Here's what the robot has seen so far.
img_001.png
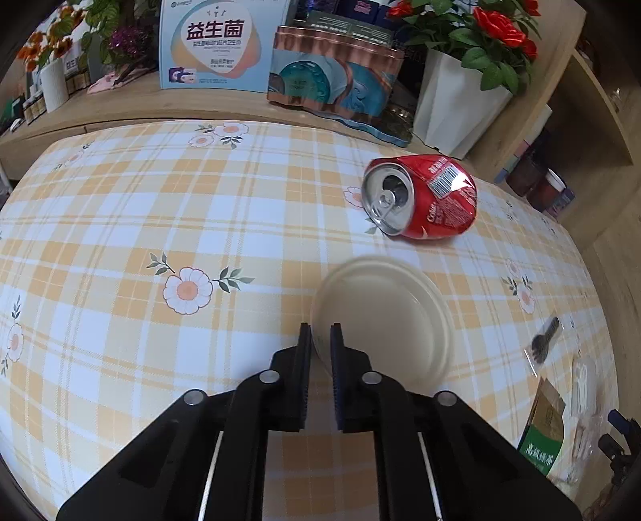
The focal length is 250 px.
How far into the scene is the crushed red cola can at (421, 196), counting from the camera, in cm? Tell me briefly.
Roughly 14.8 cm from the viewpoint.
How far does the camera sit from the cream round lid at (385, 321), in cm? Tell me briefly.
Around 14.8 cm.
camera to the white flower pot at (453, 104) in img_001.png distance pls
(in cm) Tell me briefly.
The white flower pot at (453, 104) in img_001.png sits about 30.3 cm away.
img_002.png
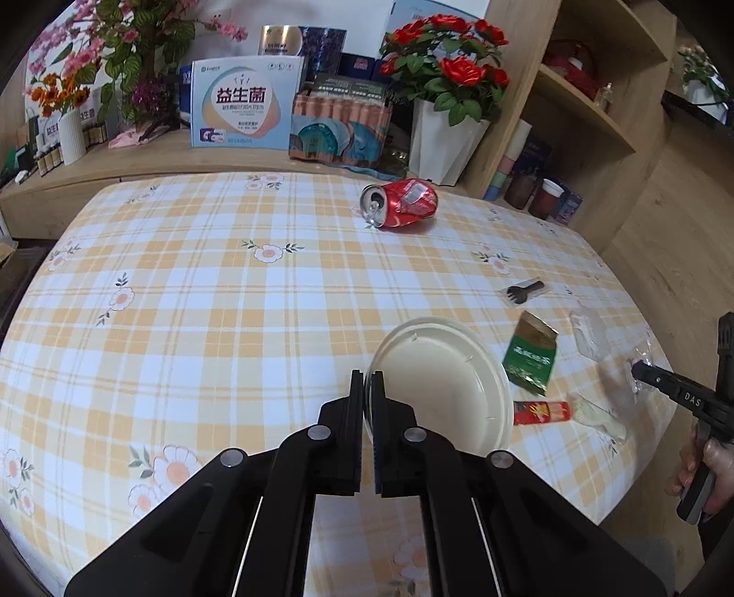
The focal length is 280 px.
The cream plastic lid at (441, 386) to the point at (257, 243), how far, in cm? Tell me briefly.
Roughly 24.9 cm in a straight line.
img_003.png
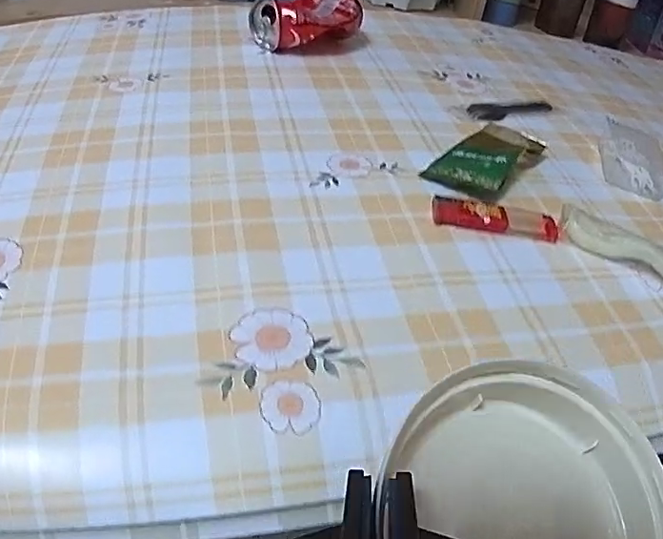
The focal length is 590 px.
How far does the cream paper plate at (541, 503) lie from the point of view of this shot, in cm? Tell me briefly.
Estimated at 13.8 cm.
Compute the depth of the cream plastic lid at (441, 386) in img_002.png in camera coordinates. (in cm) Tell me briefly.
Roughly 13.7 cm from the viewpoint.
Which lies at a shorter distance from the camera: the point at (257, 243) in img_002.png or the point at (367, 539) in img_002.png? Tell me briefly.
The point at (367, 539) in img_002.png sits closer.
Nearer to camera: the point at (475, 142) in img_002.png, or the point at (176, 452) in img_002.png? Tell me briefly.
Looks like the point at (176, 452) in img_002.png.
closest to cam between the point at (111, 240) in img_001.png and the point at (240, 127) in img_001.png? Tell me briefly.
The point at (111, 240) in img_001.png is the nearer one.
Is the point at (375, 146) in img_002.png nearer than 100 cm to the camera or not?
yes
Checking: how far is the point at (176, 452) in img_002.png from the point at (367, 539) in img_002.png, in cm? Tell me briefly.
They're about 13.9 cm apart.
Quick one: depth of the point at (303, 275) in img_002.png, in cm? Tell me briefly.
I'd estimate 27.7 cm.
